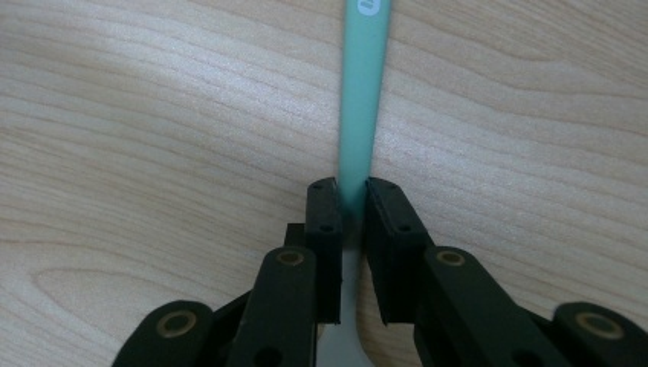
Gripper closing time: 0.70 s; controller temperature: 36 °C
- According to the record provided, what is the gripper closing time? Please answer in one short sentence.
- The gripper closing time is 0.70 s.
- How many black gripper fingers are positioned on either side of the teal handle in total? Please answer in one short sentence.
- There are two black gripper fingers.
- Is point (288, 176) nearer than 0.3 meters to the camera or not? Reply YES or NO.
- YES
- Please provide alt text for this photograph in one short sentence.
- A black gripper is positioned around a slender utensil with a teal handle above a light wood-grain surface.
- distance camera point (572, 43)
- 0.110 meters
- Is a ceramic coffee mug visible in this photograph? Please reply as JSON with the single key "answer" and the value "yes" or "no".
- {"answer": "no"}
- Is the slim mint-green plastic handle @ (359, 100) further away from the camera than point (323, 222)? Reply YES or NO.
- YES
